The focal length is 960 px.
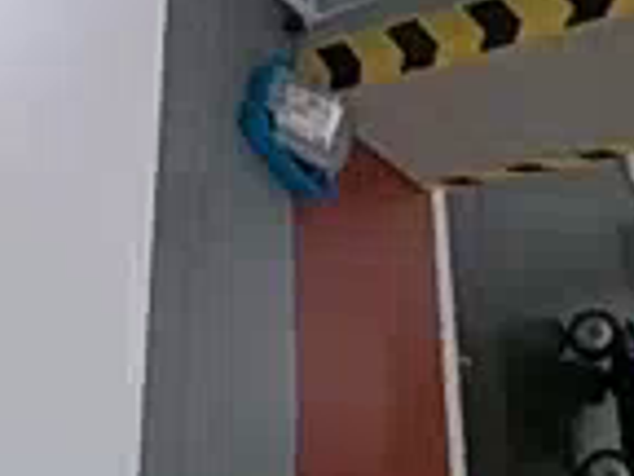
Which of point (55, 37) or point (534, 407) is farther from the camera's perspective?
point (534, 407)

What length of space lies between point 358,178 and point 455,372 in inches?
28.15

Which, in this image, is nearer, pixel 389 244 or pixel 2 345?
pixel 2 345

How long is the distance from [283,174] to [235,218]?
0.709 feet

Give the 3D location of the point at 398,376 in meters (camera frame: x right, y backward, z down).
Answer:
(0.195, -2.672, 0.356)

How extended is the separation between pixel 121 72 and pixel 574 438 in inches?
148.63

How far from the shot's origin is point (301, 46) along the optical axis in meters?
2.431

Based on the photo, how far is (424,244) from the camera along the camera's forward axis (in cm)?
301.8

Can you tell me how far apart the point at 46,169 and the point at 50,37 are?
0.065m

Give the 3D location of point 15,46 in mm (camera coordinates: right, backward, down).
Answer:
(-130, -397, -83)

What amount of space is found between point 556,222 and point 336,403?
7.547 ft

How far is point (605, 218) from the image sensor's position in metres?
5.176

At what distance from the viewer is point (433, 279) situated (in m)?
3.015

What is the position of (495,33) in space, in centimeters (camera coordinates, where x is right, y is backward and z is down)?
(38.2, -221.7, -45.8)

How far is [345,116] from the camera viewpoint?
225.4 cm

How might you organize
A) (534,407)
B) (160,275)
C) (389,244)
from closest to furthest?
(160,275)
(389,244)
(534,407)

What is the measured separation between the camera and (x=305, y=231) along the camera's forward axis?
235.9cm

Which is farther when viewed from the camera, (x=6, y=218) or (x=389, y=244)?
(x=389, y=244)

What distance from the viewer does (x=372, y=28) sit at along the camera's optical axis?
2.329m

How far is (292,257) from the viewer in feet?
7.473

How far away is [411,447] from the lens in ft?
8.754

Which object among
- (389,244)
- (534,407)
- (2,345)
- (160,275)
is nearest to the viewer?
(2,345)

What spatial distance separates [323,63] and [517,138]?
60.3 centimetres
